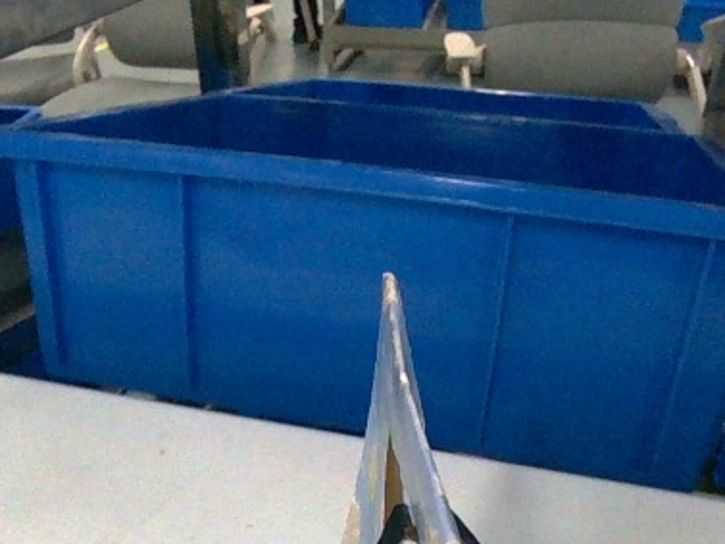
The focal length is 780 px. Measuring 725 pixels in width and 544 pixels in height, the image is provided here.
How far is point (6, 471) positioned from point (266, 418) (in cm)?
16.2

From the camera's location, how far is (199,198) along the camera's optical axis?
45.5 centimetres

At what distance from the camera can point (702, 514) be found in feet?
1.172

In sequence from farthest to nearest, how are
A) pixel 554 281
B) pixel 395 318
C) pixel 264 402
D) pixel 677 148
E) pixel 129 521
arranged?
pixel 677 148
pixel 264 402
pixel 554 281
pixel 129 521
pixel 395 318

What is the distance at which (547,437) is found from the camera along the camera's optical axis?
446 mm

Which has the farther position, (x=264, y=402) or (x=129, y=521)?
(x=264, y=402)

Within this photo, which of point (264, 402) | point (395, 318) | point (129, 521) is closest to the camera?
point (395, 318)

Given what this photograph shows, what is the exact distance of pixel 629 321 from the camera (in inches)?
16.32

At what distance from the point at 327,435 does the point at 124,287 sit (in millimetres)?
174

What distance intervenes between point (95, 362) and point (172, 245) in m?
0.108

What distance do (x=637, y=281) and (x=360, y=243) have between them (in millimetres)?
148

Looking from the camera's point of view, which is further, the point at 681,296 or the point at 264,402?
the point at 264,402

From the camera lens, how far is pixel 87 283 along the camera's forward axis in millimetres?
494

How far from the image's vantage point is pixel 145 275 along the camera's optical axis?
1.576ft

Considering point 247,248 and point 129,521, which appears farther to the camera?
point 247,248

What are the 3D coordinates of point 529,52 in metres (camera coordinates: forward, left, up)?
(1.639, -0.339, 0.442)

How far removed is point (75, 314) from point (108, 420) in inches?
4.38

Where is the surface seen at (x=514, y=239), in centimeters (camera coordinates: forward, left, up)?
(41.4, -7.9, 1.7)

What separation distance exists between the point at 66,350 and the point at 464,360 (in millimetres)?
266

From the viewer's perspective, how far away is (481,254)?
42.0cm

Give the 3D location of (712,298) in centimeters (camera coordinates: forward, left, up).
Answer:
(40.2, -18.0, -1.4)

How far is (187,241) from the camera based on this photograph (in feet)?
1.520

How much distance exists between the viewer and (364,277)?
1.458 feet
